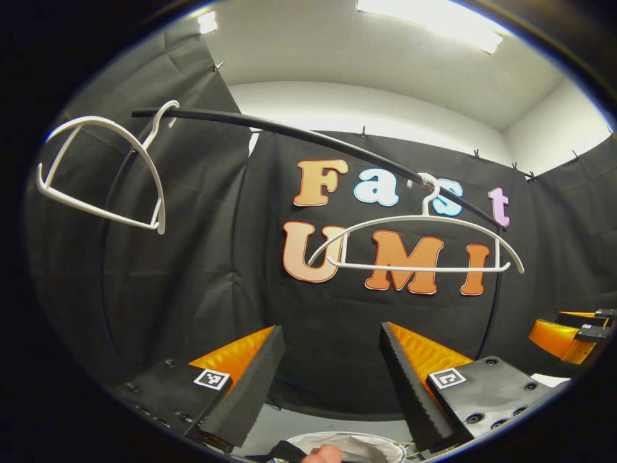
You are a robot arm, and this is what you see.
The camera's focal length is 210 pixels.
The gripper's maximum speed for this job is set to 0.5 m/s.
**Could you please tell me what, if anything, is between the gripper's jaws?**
The gripper's jaws are open and don't appear to be holding anything.

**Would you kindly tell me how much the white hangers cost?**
I'm sorry, but the price of the hangers can't be told from this photo.

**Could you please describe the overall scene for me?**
The photo shows a space enclosed by dark cloth, with colourful letters on the back and white hangers hanging from a black rod. An open gripper with black and orange fingers reaches in from the bottom, and there are bright lights on the ceiling above.

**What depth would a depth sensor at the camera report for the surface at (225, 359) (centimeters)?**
The camera is 9.4 cm from the surface at (225, 359).

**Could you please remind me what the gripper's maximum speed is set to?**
0.5 m/s

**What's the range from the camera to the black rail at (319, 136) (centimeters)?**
The depth is 24.7 cm.

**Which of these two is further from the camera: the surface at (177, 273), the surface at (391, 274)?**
It's the surface at (391, 274).

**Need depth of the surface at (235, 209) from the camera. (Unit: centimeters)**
Estimated at 107.6 cm.

